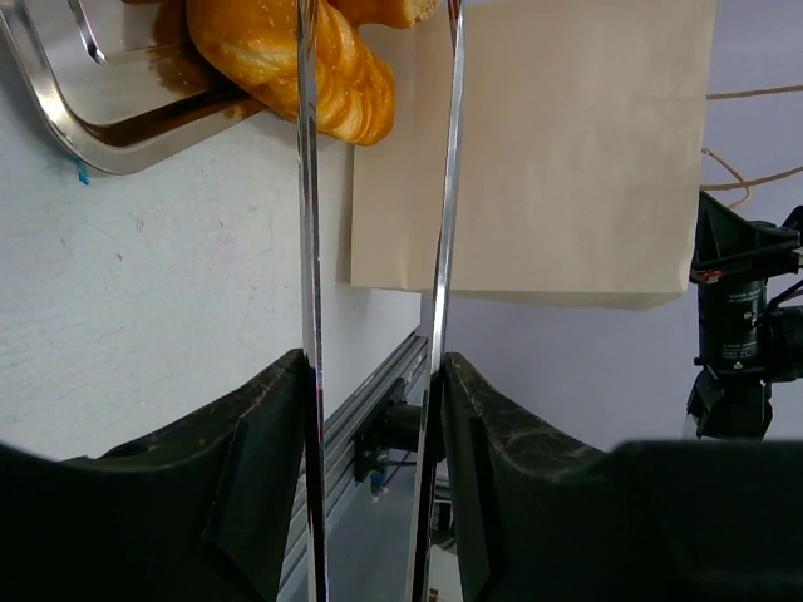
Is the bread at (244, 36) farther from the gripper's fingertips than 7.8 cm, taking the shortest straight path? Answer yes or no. Yes
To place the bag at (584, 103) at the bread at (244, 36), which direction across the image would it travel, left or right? left
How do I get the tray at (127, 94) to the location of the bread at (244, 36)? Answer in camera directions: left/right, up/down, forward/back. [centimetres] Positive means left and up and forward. [-4.7, 3.8, 2.2]
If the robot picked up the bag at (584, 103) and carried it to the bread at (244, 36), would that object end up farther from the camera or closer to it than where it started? closer
